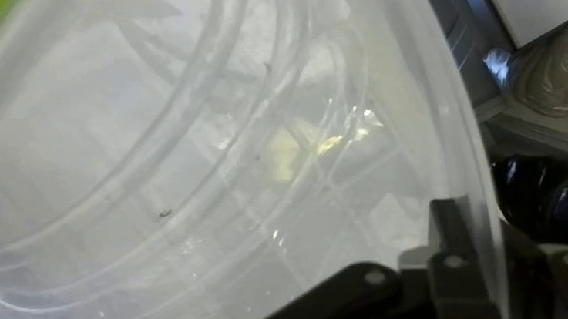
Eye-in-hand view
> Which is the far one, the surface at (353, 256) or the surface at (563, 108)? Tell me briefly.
The surface at (563, 108) sits farther back.
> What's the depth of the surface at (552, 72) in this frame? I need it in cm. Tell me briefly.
The depth is 206 cm.
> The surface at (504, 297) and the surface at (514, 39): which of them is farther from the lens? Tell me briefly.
The farther one is the surface at (514, 39).
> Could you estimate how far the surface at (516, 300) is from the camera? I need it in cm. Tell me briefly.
It's 13 cm away.
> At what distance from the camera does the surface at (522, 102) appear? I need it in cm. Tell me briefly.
226 cm, roughly.
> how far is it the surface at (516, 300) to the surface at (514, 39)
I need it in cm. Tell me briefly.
They're about 220 cm apart.
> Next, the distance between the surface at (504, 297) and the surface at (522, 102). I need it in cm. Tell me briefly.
About 234 cm, straight-line.
